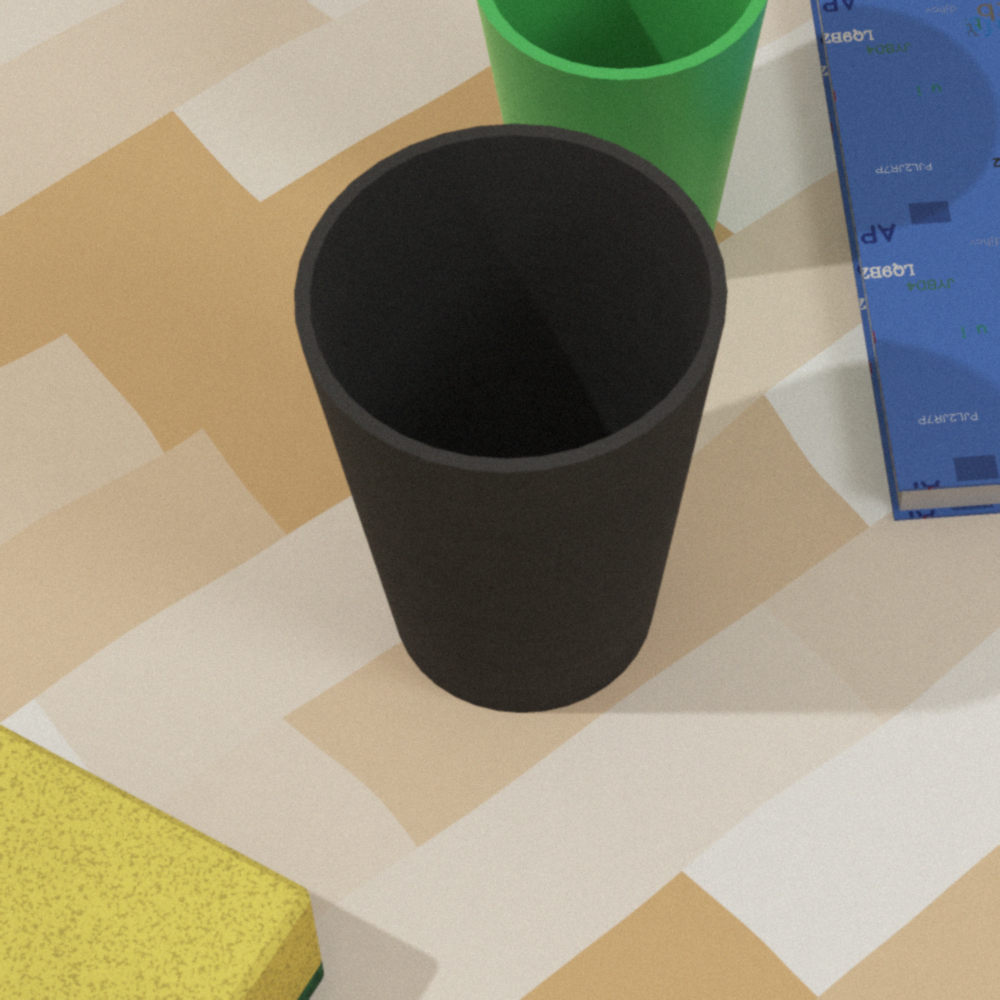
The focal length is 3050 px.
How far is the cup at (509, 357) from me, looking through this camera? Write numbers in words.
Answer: Sixty-five centimetres.
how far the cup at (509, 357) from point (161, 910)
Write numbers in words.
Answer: Fourteen centimetres.
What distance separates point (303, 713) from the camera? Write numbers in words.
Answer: Sixty-six centimetres.
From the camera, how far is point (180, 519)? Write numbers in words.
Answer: Sixty-nine centimetres.
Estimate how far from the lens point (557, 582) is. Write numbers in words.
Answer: Sixty centimetres.
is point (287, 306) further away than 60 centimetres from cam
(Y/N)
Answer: Y.
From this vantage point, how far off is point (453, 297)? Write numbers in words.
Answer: Sixty-three centimetres.
